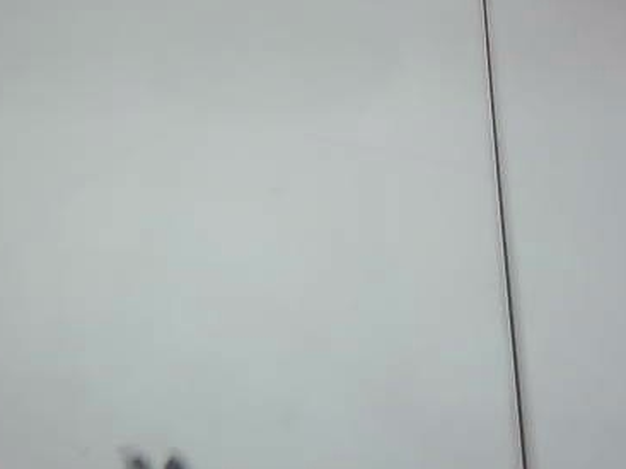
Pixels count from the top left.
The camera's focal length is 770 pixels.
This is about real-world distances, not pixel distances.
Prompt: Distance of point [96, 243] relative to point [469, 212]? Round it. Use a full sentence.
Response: From point [469, 212] to point [96, 243] it is 11 centimeters.

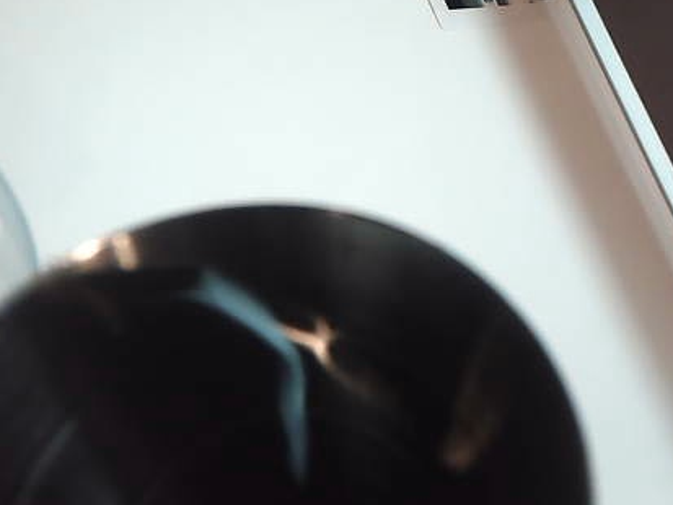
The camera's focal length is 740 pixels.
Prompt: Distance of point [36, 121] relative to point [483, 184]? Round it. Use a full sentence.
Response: From point [483, 184] to point [36, 121] it is 24 centimeters.

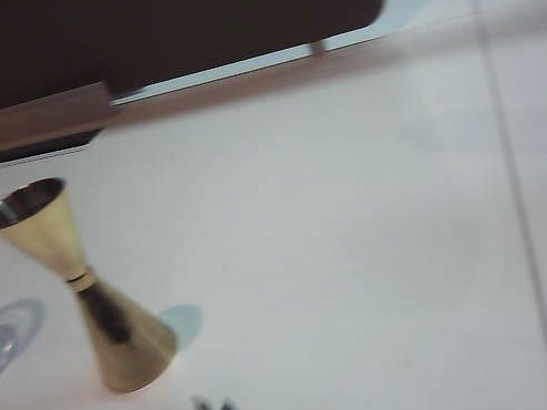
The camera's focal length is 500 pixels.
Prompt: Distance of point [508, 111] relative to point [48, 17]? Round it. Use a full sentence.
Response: From point [48, 17] to point [508, 111] it is 62 centimeters.

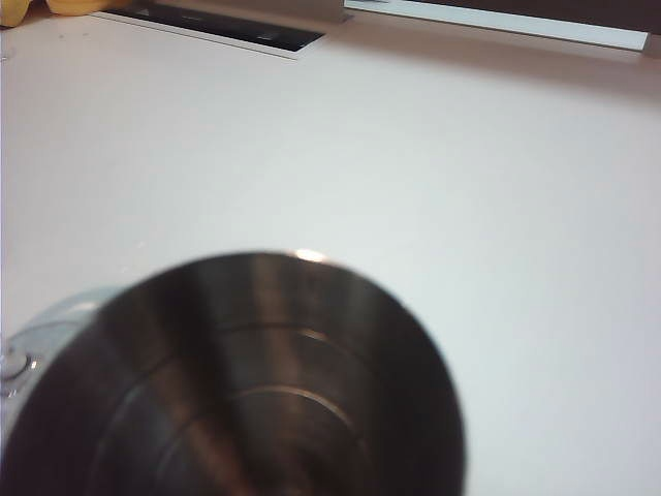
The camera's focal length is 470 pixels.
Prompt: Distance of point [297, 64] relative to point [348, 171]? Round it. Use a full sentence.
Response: From point [348, 171] to point [297, 64] it is 20 centimeters.

